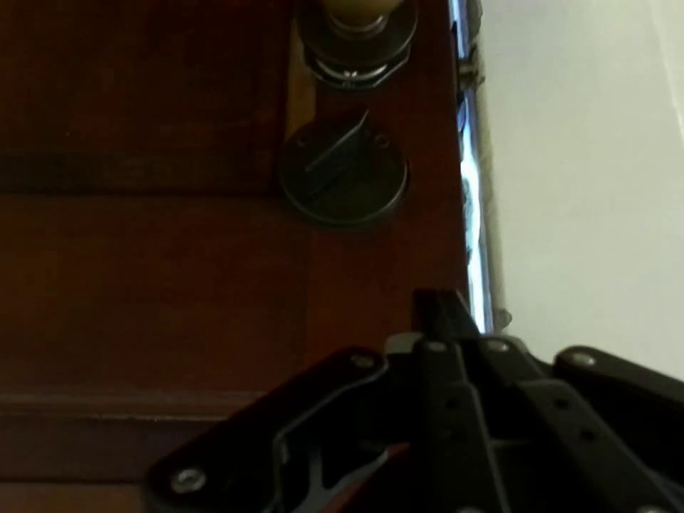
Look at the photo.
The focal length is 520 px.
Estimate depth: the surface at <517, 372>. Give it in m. 0.115 m.
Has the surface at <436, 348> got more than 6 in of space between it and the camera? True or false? False.
